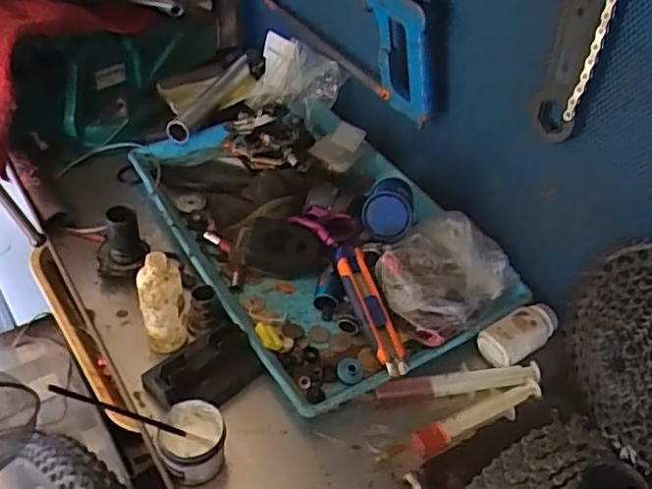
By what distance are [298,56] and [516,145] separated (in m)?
0.403

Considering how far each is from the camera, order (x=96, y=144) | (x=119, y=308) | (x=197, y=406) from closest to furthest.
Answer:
(x=197, y=406)
(x=119, y=308)
(x=96, y=144)

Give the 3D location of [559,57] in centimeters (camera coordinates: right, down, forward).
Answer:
(20.5, -16.4, 54.6)

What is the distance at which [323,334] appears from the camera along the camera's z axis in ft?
2.157

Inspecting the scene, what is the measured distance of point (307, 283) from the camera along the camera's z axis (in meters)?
0.688

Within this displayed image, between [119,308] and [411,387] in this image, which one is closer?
[411,387]

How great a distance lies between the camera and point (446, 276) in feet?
2.112

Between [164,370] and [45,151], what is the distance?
1.459 ft

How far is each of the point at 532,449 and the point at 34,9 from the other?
2.340 ft

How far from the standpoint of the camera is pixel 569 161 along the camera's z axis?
583 mm

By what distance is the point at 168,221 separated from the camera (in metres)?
0.730

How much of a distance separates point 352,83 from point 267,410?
0.435m

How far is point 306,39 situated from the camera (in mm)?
901

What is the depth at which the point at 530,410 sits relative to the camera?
1.938 feet

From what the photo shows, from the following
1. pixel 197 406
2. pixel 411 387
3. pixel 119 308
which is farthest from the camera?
pixel 119 308

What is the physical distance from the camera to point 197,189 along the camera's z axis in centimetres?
80.0

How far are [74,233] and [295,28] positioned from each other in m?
0.447

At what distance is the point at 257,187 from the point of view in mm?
784

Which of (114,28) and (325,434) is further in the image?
(114,28)

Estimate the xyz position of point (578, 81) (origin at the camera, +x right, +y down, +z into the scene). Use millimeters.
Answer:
(212, -136, 521)

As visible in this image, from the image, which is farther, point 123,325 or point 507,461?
point 123,325

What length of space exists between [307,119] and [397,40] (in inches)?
7.80

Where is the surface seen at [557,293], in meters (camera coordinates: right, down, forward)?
(0.238, 0.050, 0.643)
